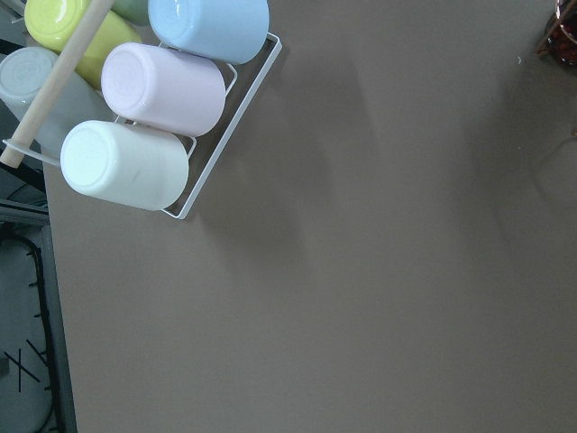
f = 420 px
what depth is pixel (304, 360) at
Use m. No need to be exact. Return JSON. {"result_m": 0.42}
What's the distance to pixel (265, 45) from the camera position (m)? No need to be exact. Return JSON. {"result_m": 0.47}
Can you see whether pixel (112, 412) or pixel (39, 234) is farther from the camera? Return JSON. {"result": "pixel (39, 234)"}
